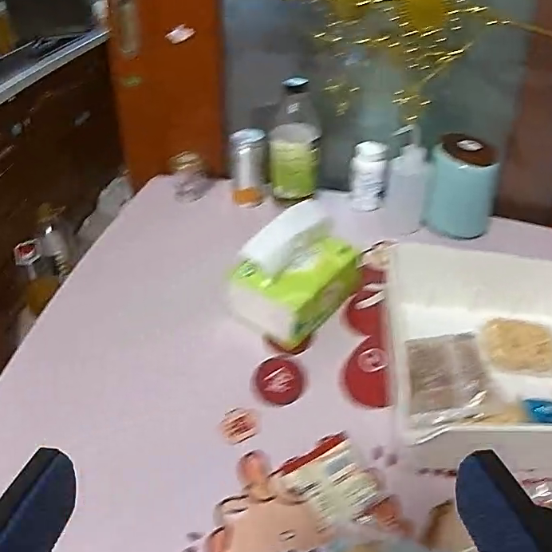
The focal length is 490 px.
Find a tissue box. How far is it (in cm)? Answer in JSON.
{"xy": [292, 302], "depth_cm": 49.4}
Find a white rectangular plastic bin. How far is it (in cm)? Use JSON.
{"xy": [438, 288], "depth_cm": 55.8}
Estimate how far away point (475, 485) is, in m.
0.097
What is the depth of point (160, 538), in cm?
37.8
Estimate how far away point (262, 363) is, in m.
0.518
